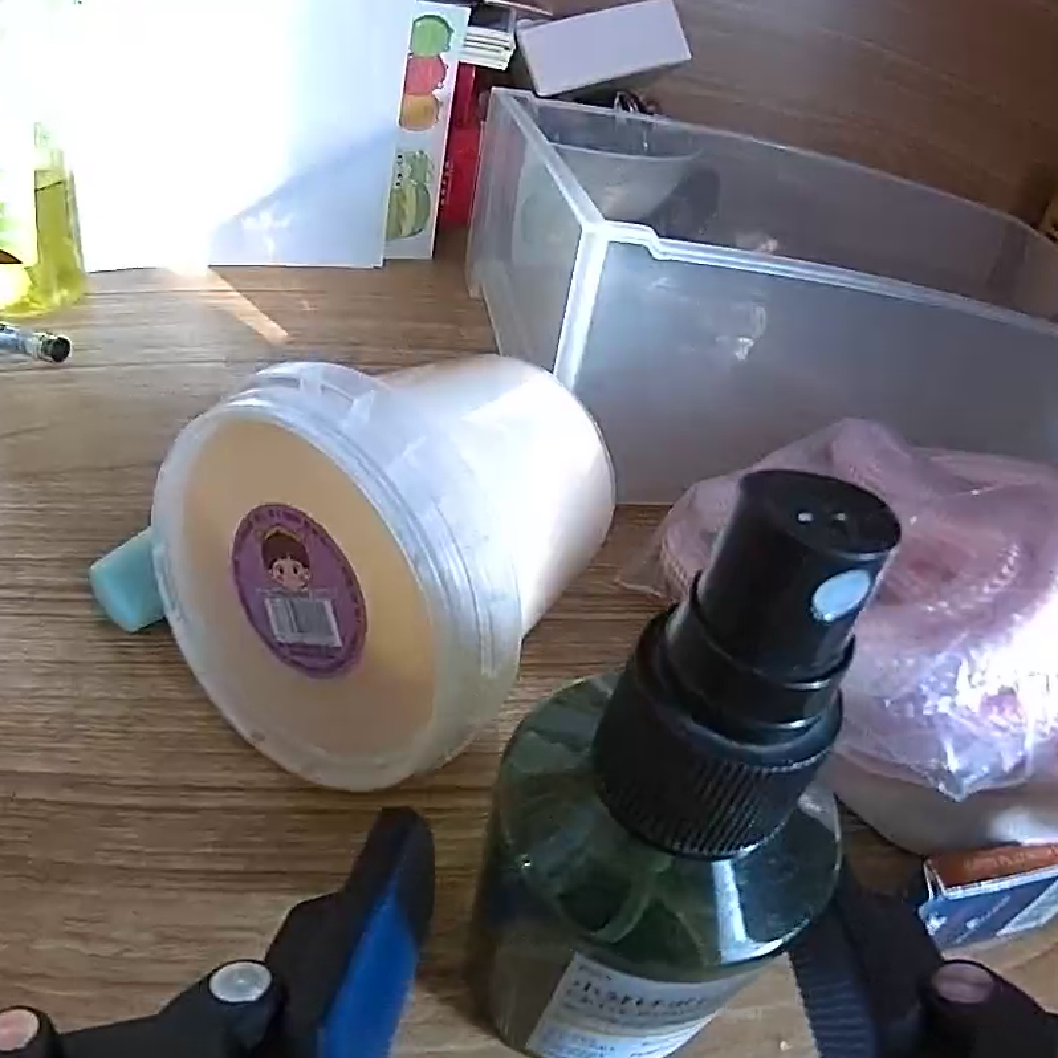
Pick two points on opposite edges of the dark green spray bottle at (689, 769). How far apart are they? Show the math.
Real span: about 3.8 cm
Edge pixels: (512, 738), (829, 795)
Span in pixels = sqrt((829 - 512)^2 + (795 - 738)^2) = 322 px
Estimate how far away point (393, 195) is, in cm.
28.4
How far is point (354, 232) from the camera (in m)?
0.28
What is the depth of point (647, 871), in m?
0.08
